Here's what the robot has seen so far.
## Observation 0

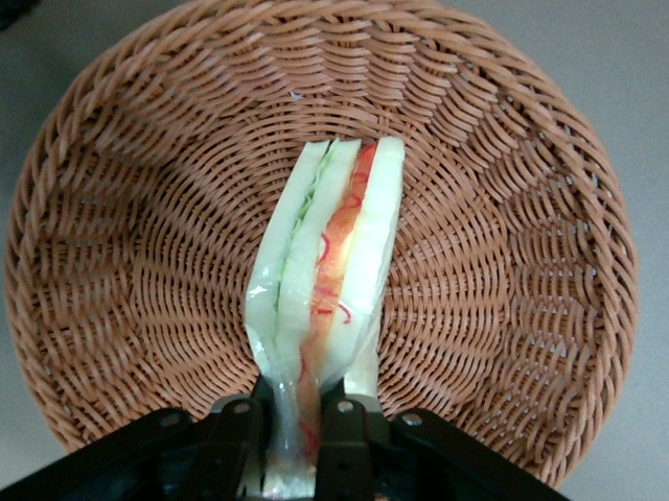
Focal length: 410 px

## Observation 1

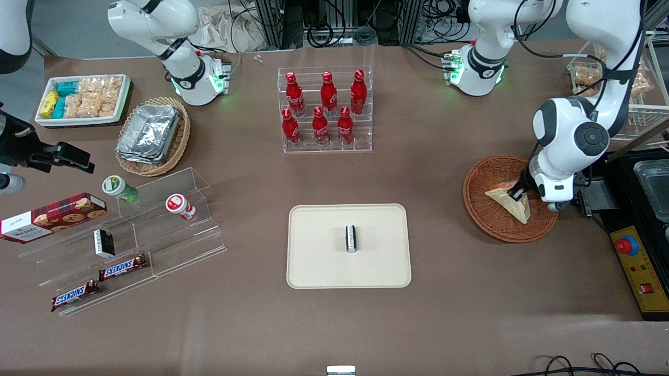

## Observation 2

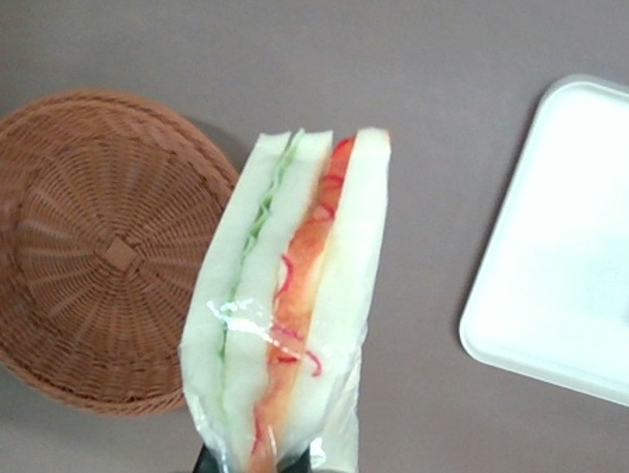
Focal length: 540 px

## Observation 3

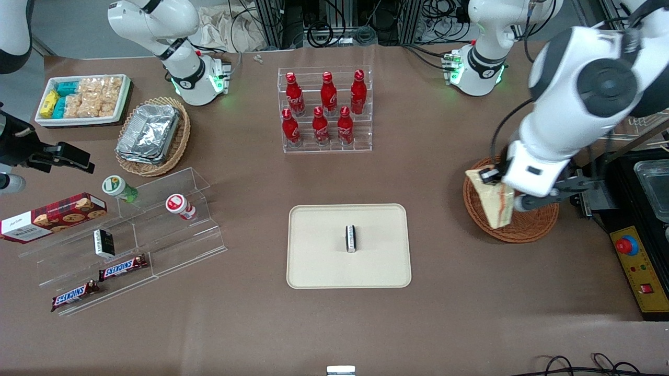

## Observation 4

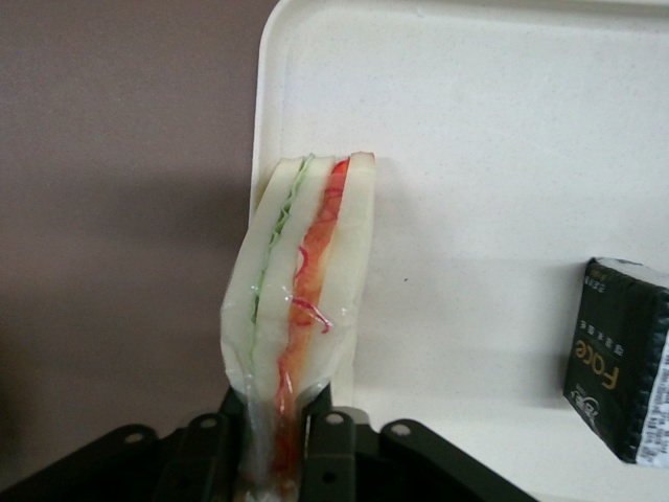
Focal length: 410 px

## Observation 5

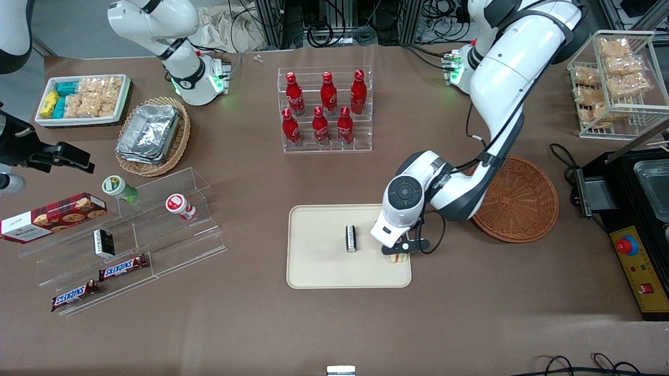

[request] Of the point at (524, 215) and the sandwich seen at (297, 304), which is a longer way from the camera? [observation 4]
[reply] point at (524, 215)
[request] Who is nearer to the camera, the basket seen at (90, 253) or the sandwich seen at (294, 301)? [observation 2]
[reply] sandwich
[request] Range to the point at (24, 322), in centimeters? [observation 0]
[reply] 19.5
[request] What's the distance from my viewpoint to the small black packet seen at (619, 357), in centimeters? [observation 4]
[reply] 16.5
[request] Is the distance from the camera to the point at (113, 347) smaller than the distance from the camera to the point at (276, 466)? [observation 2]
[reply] no
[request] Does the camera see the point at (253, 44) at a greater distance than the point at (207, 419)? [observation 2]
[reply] yes
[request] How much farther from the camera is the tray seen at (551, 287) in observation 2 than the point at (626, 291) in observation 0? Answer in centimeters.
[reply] 32.1
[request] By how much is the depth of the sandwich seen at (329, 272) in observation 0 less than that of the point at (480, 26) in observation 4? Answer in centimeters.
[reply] 3.6
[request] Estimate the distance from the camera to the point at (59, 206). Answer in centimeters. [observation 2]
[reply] 52.1
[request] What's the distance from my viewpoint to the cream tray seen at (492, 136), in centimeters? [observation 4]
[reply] 19.6
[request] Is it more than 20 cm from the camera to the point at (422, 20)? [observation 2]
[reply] yes
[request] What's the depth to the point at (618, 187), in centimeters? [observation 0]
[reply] 16.8
